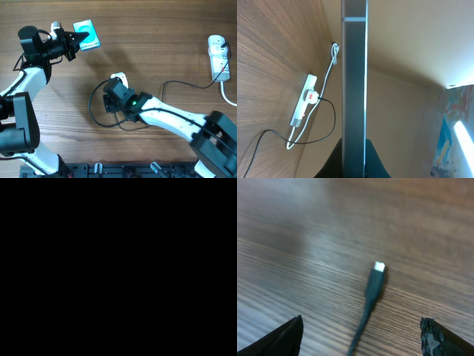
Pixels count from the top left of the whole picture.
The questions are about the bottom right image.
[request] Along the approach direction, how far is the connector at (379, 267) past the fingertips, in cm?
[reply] 4.8
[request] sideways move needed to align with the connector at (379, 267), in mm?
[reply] 13 to the right
